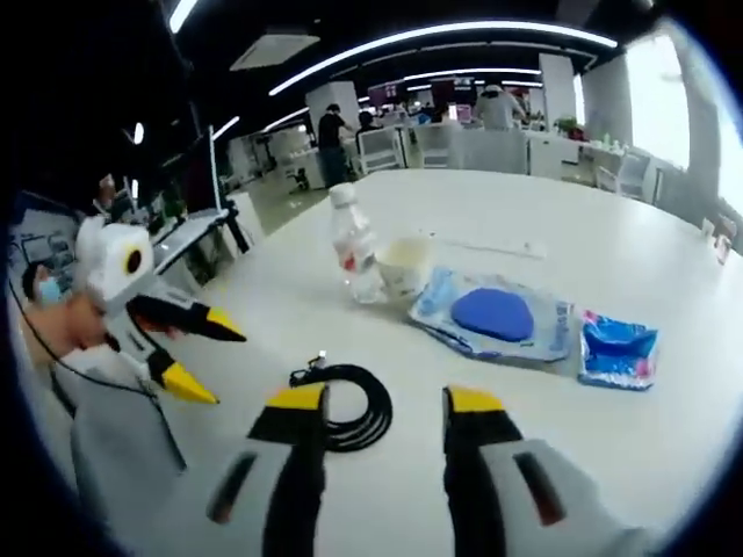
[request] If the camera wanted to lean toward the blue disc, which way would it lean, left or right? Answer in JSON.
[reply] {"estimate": "right"}
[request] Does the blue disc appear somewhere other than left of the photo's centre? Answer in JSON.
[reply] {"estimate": "yes"}
